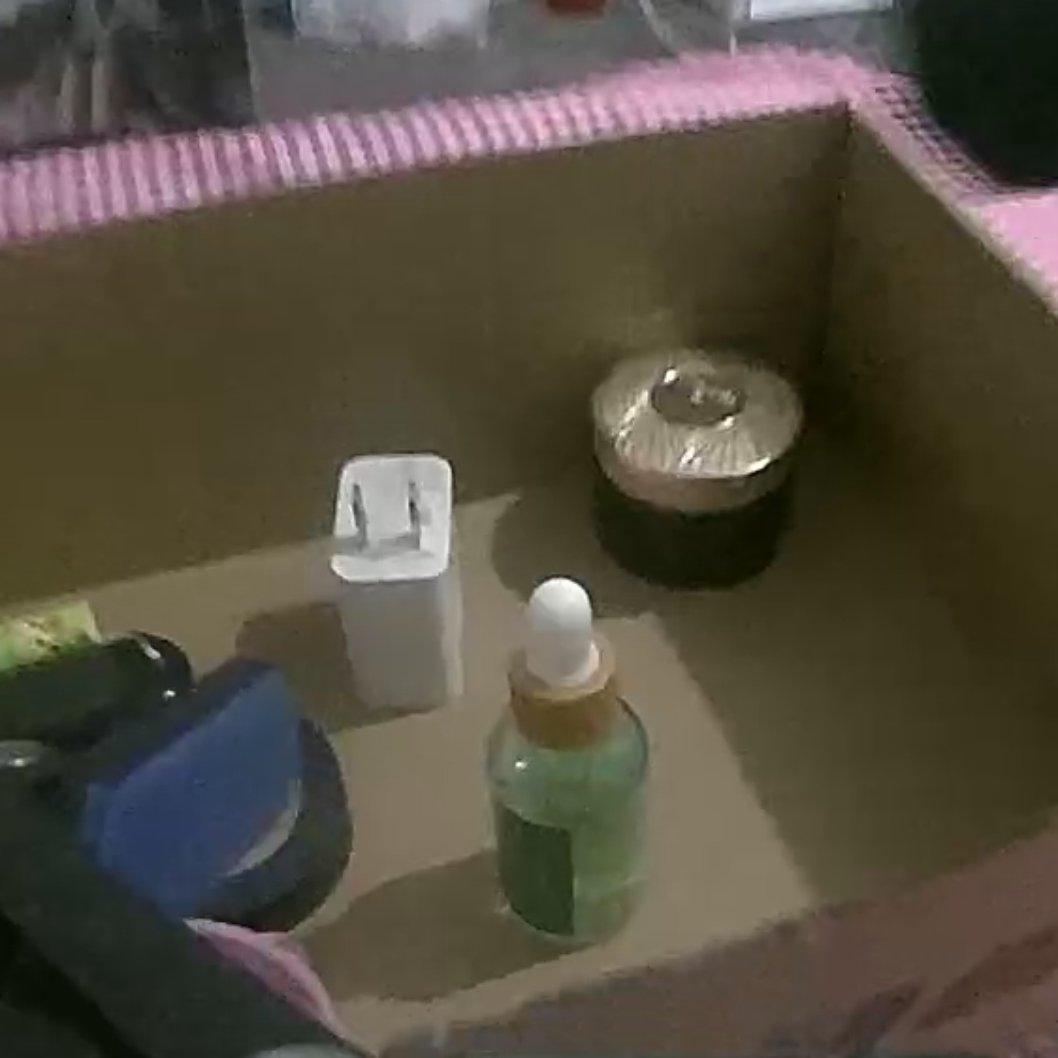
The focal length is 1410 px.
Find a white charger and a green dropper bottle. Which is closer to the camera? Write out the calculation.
White charger: pixel (396, 609), depth ≈ 33.1 cm
Green dropper bottle: pixel (571, 797), depth ≈ 26.7 cm
Depths: 26.7 < 33.1
Closer: green dropper bottle
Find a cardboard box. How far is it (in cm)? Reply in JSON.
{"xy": [260, 364], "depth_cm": 36.2}
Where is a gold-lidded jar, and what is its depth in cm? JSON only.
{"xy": [697, 467], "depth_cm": 37.2}
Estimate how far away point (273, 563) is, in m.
0.390
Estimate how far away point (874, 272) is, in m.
0.399
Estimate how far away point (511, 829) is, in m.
0.277
